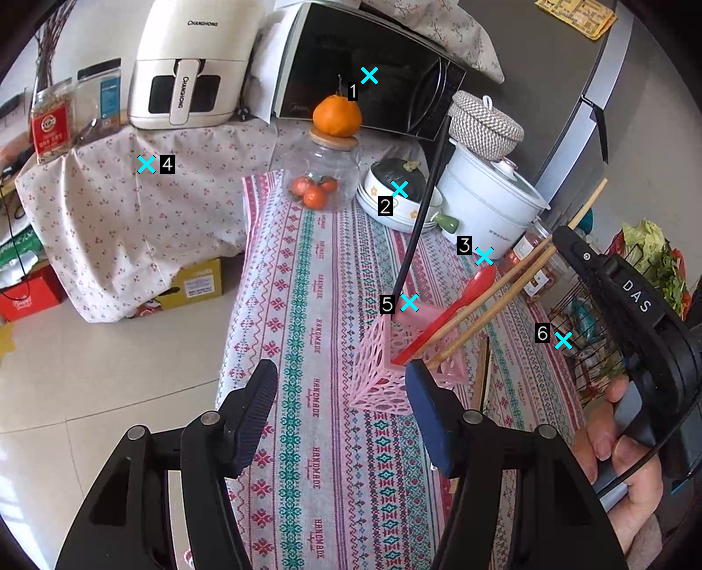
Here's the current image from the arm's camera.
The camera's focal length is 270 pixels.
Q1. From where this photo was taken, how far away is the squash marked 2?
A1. 0.430 m

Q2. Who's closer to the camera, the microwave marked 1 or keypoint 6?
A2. The microwave marked 1

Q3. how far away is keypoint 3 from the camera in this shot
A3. 0.516 m

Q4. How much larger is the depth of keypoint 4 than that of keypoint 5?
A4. 0.122 m

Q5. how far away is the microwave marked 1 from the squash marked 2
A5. 0.273 m

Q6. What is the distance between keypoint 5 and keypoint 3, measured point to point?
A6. 0.381 m

